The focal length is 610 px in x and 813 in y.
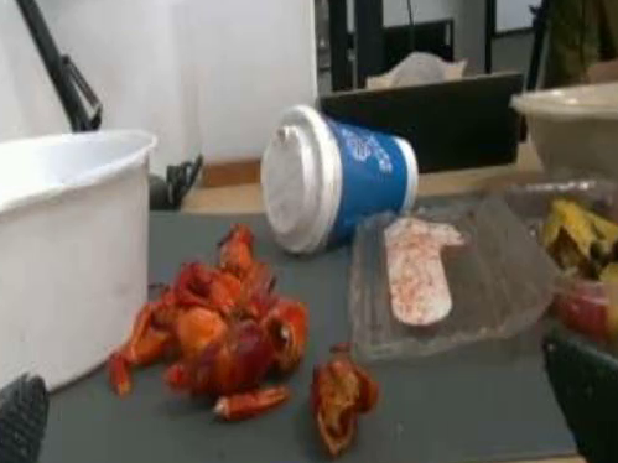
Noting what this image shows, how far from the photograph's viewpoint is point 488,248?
0.411m

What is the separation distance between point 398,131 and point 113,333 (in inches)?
17.89

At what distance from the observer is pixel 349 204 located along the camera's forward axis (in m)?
0.492

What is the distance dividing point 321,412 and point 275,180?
0.256 meters

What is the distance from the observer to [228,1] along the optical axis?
749 millimetres

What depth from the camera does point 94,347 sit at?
0.336 metres

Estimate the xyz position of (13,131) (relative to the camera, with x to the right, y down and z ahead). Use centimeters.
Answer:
(-41.3, -10.5, 81.7)

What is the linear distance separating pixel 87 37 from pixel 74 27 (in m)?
0.019

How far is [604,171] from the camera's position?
1.765 feet

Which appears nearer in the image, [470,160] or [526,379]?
[526,379]

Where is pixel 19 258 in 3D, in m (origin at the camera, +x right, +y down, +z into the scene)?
(-0.145, 0.010, 0.289)

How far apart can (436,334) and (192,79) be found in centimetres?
55.3

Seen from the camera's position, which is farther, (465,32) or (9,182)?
(465,32)

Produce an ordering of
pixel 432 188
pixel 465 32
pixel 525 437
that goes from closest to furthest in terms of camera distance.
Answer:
1. pixel 525 437
2. pixel 432 188
3. pixel 465 32

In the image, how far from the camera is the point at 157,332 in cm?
35.0

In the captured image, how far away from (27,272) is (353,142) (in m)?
0.279

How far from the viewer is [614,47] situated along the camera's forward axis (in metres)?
1.797

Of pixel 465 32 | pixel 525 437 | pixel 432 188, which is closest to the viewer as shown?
pixel 525 437

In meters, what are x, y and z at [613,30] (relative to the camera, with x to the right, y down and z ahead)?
(0.811, -0.400, 1.790)

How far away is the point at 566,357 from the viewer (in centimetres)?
11.6

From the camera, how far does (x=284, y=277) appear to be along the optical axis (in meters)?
0.460

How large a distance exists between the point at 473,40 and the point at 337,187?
2342 millimetres

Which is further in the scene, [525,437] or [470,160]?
[470,160]
